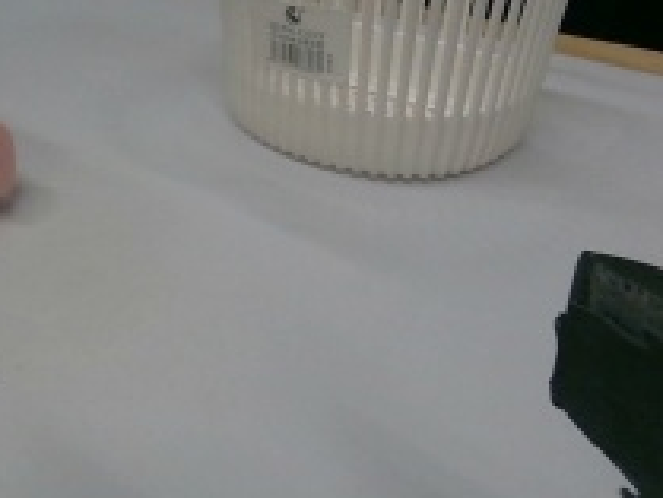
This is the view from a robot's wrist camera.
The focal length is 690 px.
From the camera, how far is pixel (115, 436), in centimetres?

about 18.8 centimetres

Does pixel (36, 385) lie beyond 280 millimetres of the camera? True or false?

false

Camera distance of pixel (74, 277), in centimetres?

about 24.3 centimetres

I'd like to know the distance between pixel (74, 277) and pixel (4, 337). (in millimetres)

about 37 millimetres

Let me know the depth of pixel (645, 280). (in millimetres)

about 83 millimetres

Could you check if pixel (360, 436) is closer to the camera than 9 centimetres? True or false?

false

